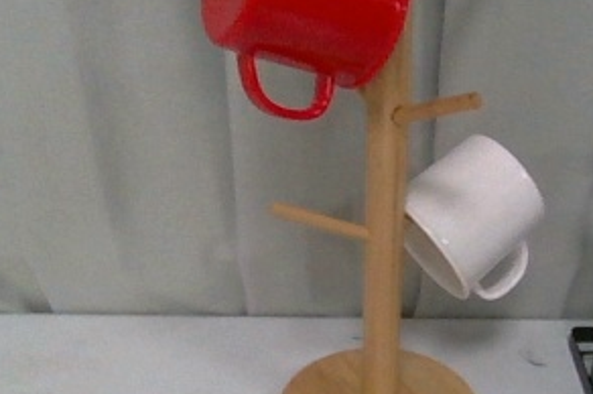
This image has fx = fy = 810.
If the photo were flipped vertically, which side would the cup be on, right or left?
right
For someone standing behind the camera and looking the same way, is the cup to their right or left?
right
